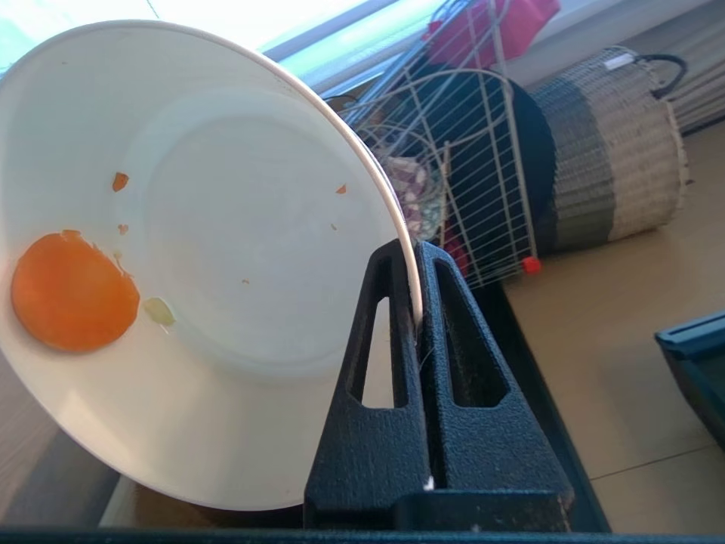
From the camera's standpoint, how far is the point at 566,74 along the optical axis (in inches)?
39.66

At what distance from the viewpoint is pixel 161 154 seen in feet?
0.518

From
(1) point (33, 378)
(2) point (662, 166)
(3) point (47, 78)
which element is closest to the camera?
(3) point (47, 78)

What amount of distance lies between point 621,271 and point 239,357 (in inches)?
39.07

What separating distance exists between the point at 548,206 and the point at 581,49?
358mm

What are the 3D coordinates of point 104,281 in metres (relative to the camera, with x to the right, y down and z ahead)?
(-0.087, 0.003, 0.164)

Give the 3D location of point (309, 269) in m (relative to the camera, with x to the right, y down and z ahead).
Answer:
(-0.019, -0.001, 0.169)

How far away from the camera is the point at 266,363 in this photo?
0.189 m

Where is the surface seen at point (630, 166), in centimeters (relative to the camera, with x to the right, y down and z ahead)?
(52.4, -20.6, 94.0)

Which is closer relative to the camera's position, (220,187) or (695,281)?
(220,187)

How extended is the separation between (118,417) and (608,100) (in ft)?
3.411

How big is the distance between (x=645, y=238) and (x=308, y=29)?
1.025 meters

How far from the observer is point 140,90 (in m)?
0.132

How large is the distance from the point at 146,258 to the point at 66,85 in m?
0.068

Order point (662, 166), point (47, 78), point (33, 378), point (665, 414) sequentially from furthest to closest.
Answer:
point (662, 166), point (665, 414), point (33, 378), point (47, 78)

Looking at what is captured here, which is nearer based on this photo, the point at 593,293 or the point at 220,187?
the point at 220,187

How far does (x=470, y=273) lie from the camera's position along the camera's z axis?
1.043m

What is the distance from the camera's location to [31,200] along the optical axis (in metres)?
0.144

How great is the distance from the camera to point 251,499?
0.156 meters

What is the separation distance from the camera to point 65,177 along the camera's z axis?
0.147 metres

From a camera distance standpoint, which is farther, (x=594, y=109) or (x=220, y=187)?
(x=594, y=109)

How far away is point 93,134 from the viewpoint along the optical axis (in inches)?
5.56
